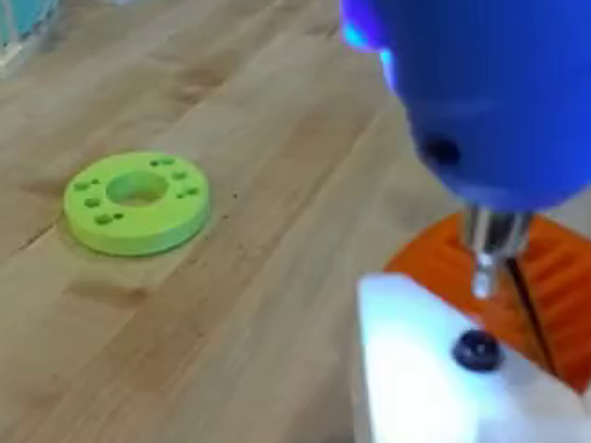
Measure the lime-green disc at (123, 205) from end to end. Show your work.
True span ≈ 8.8 cm
Endpoints: (64, 205), (208, 205)
Span in the image = 208 − 64 = 144 px
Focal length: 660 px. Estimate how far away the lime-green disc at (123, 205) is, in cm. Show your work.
Distance from the camera = focal length × true span / span in the image = 660 × 8.8 / 144 = 40.3 cm
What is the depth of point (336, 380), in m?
0.34
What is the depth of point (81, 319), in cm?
36.2
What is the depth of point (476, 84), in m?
0.09
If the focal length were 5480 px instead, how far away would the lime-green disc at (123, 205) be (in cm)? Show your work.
Distance from the camera = focal length × true span / span in the image = 5480 × 8.8 / 144 = 334.9 cm
